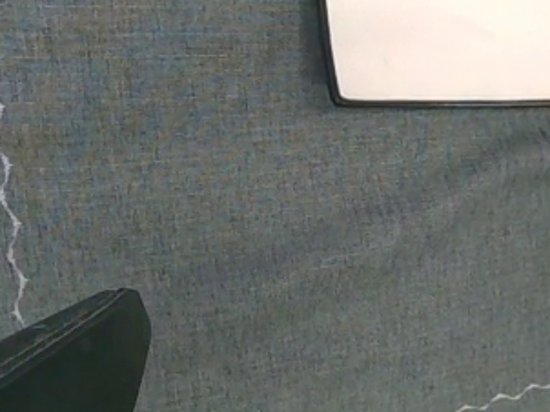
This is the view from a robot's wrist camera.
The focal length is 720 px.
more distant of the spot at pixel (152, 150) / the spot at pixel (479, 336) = The spot at pixel (479, 336).
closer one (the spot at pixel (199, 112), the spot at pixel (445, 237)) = The spot at pixel (199, 112).
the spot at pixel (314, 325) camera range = 0.336 metres.
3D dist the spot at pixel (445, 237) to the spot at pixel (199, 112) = 0.138 metres.
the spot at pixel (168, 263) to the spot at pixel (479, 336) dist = 0.171 metres.
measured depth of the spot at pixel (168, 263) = 0.310 metres.
